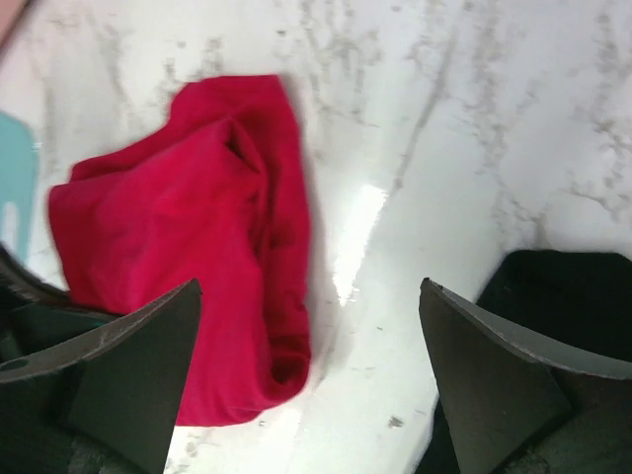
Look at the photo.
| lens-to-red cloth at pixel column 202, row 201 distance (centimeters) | 24 |
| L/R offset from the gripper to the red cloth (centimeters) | left 7 |
